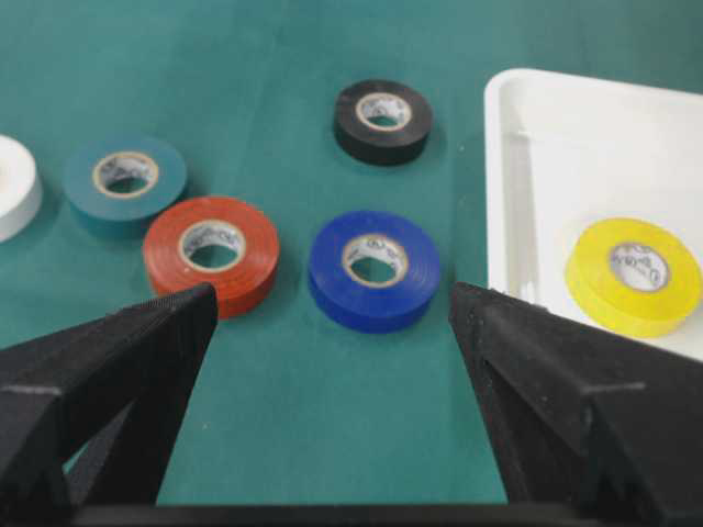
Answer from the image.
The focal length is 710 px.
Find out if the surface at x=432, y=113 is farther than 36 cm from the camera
yes
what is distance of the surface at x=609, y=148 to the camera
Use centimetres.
approx. 49.4 cm
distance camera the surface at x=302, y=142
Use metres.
approx. 0.470 m
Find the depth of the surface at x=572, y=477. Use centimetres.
approx. 11.2 cm
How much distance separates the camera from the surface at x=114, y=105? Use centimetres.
approx. 47.1 cm
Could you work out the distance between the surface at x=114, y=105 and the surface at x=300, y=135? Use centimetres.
approx. 12.4 cm
